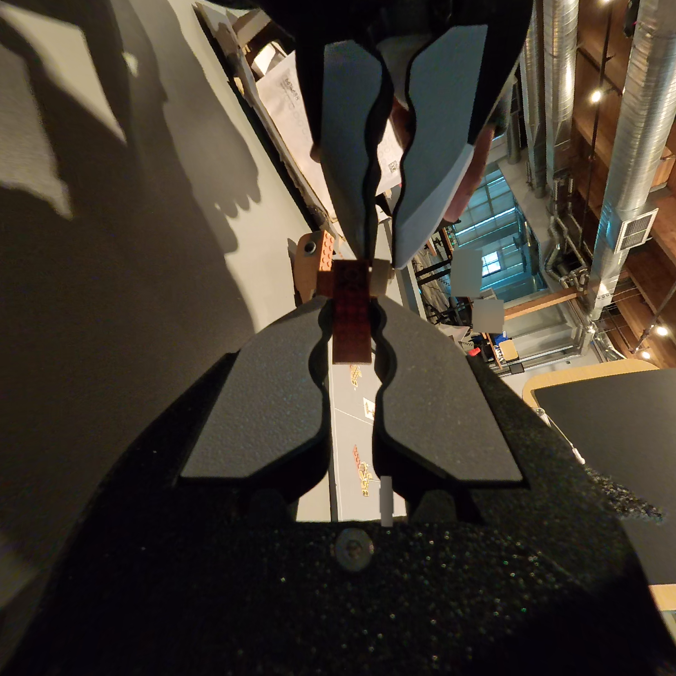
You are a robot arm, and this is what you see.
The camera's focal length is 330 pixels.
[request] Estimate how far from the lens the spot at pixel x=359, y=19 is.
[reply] From where the picture was taken, the spot at pixel x=359, y=19 is about 12.6cm away.
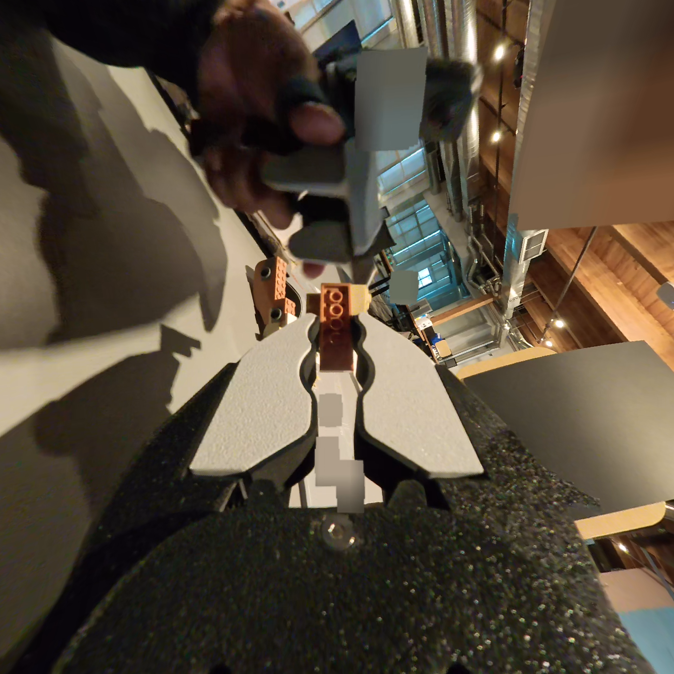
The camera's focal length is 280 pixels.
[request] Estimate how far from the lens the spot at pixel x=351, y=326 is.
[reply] From where the picture was taken, the spot at pixel x=351, y=326 is about 13.9cm away.
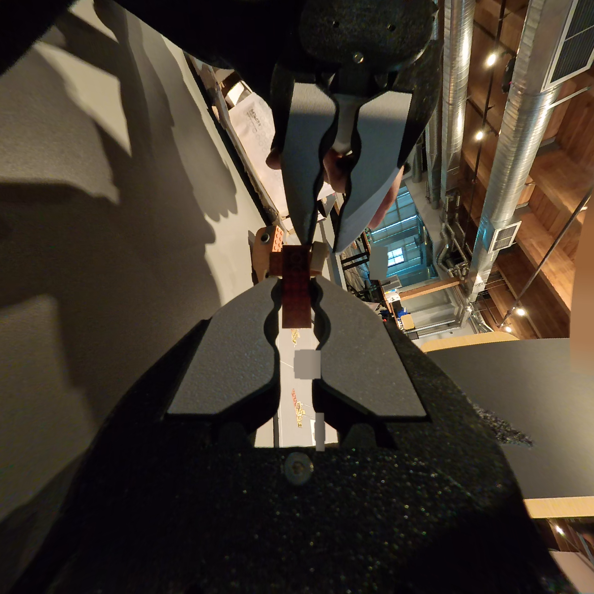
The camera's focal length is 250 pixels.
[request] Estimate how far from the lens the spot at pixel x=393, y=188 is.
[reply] From where the picture was taken, the spot at pixel x=393, y=188 is about 15.7cm away.
